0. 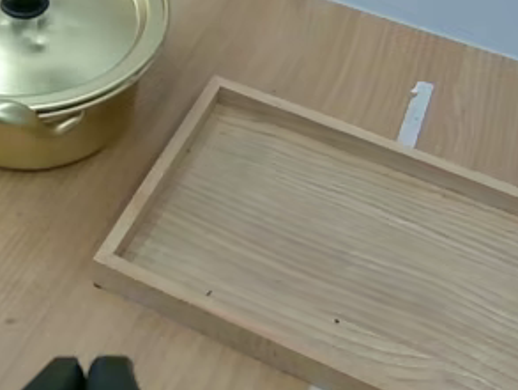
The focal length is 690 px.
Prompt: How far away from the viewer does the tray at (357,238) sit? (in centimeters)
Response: about 40.4 cm

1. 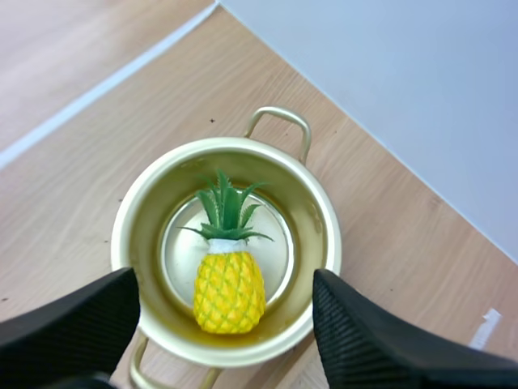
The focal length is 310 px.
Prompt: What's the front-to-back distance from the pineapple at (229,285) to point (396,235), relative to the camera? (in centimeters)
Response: about 8.7 cm

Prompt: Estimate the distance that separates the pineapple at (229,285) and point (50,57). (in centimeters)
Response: about 30.5 cm

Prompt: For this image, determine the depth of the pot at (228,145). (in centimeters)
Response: about 24.2 cm

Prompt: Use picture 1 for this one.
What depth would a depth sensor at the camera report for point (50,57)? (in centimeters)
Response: about 32.6 cm

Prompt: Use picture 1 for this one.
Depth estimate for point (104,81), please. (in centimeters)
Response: about 32.7 cm

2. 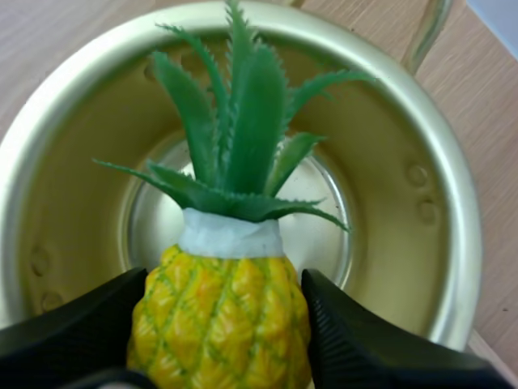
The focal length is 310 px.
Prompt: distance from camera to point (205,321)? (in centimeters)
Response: about 7.7 cm

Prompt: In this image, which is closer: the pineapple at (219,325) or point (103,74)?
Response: the pineapple at (219,325)

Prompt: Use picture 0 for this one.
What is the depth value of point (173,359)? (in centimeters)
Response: about 34.8 cm

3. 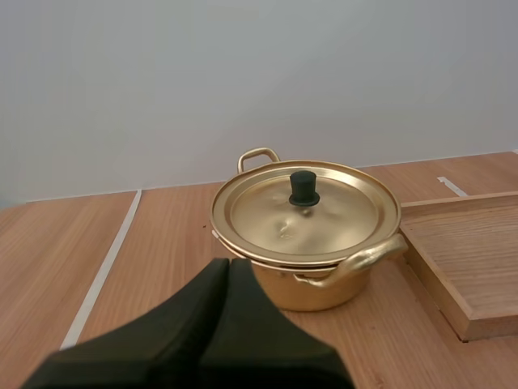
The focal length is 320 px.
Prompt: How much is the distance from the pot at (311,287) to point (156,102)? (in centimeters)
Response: about 33.0 cm

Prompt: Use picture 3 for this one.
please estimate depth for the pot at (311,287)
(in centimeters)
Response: about 23.9 cm

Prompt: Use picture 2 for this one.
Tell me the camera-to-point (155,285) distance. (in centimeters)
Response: about 8.7 cm

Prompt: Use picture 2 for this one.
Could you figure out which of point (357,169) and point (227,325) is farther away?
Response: point (357,169)

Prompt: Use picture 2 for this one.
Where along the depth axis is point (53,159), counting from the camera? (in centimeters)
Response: about 10.4 cm

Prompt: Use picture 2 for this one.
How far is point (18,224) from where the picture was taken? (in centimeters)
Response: about 9.7 cm

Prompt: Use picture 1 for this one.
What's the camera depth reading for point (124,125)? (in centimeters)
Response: about 31.6 cm

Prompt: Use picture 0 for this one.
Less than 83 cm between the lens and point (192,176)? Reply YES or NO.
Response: YES

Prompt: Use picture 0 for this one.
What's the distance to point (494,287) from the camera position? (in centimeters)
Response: about 39.7 cm

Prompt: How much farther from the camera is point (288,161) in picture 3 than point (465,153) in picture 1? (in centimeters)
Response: 5.9 cm

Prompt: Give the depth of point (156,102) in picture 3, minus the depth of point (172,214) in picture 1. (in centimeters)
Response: 14.7 cm

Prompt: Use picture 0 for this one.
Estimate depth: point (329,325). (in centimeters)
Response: about 36.5 cm

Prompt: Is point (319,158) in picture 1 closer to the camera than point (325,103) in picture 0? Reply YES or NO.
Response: YES

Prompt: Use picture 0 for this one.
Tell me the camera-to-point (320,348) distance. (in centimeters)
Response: about 35.6 cm

